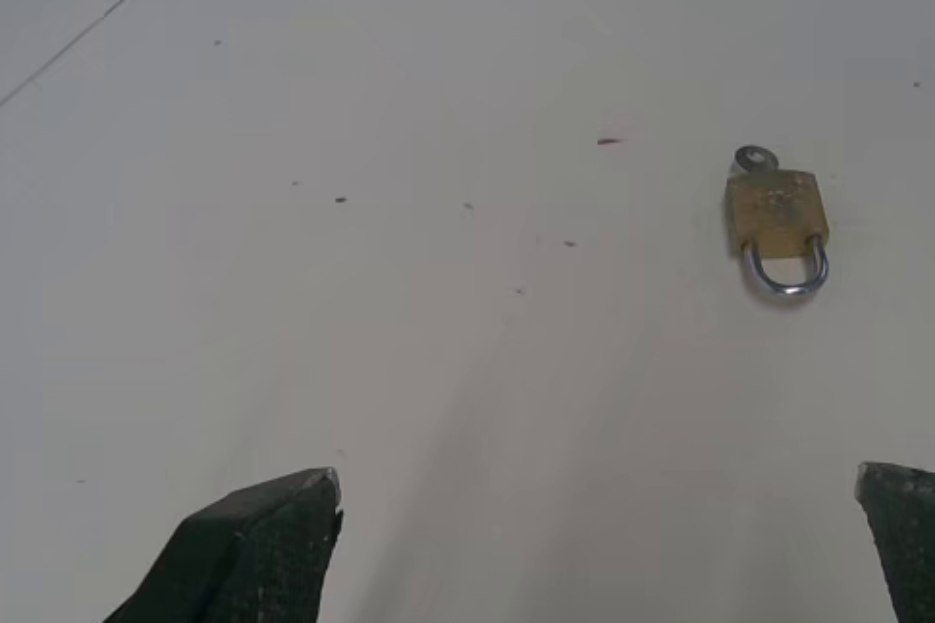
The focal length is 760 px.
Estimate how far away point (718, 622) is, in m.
0.15
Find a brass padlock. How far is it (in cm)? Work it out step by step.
Pixel: (774, 205)
Endpoints: (736, 231), (824, 209)
Size in the image = √((824 - 736)² + (231 - 209)²) = 91 px
Real size ≈ 2.3 cm
Distance from the camera = focal length × real size / size in the image = 760 × 2.3 / 91 = 19.2 cm
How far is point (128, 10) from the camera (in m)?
0.31
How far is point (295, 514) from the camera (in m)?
0.09
